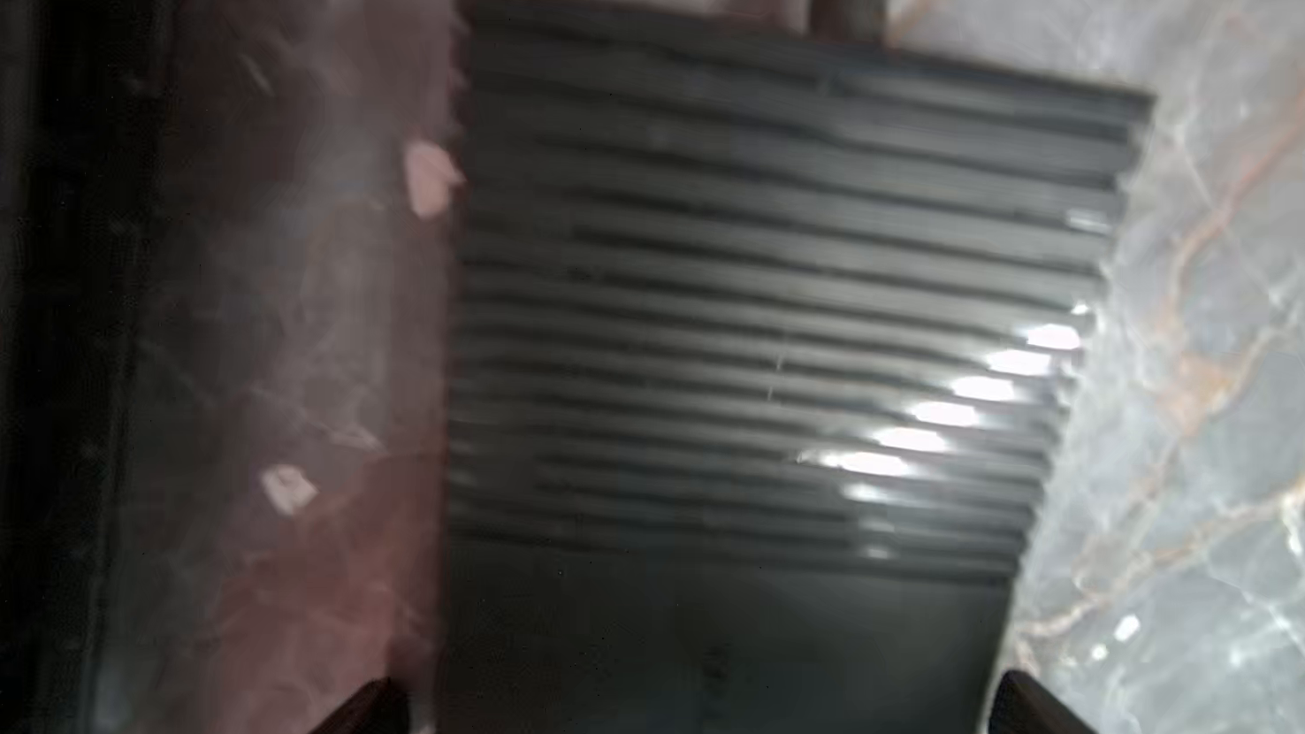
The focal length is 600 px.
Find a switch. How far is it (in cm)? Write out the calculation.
Location: (772, 302)
Endpoints: (448, 440), (1052, 461)
Size in the image = √((1052 − 448)² + (461 − 440)²) = 604 px
Actual size ≈ 6.5 cm
Depth = focal length × actual size / size in the image = 600 × 6.5 / 604 = 6.5 cm
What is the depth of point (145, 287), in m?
0.082
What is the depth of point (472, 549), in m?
0.065
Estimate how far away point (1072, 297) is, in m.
0.062
